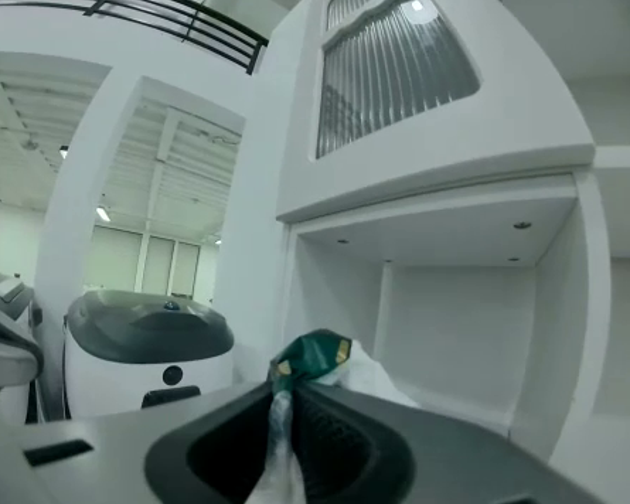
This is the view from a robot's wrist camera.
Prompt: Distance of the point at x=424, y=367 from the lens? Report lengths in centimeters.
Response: The point at x=424, y=367 sits about 32.9 centimeters away.

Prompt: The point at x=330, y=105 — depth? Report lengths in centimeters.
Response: About 24.7 centimeters.

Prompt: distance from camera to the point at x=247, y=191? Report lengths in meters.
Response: Its depth is about 1.097 meters.

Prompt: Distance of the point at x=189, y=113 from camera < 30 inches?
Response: No.

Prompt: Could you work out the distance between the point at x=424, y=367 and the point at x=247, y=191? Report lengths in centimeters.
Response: Somewhere around 108.3 centimeters.

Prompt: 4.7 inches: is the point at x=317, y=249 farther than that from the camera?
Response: Yes.

